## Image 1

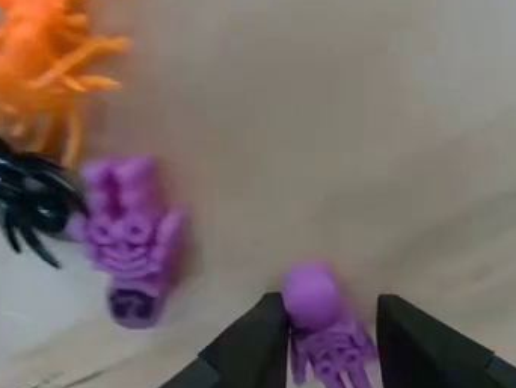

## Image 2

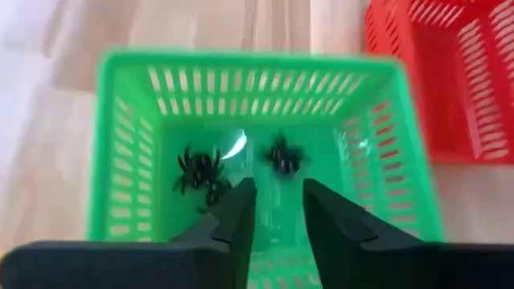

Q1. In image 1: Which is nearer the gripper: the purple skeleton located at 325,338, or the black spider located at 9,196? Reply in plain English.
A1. Should be the purple skeleton.

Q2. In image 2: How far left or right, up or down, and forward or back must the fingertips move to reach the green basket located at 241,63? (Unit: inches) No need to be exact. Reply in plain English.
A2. The move is 1 inch to the left, 2 inches up and 1 inch forward.

